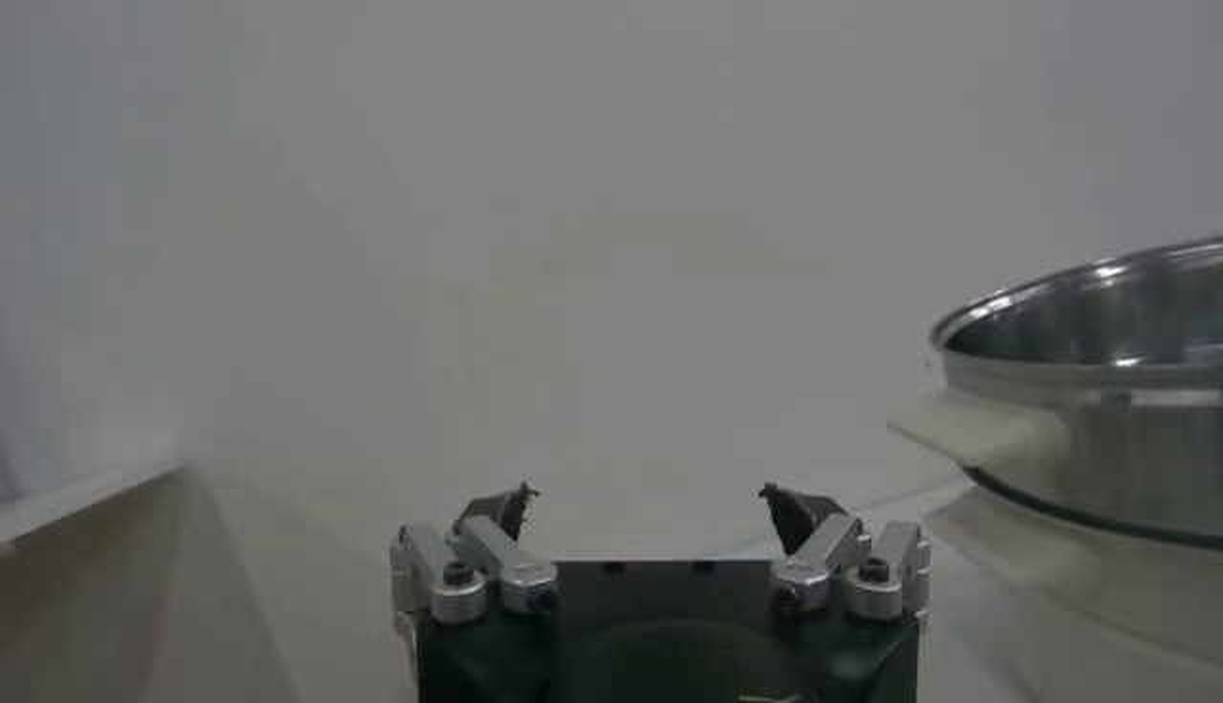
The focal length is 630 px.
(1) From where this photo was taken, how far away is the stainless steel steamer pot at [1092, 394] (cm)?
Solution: Approx. 25.3 cm.
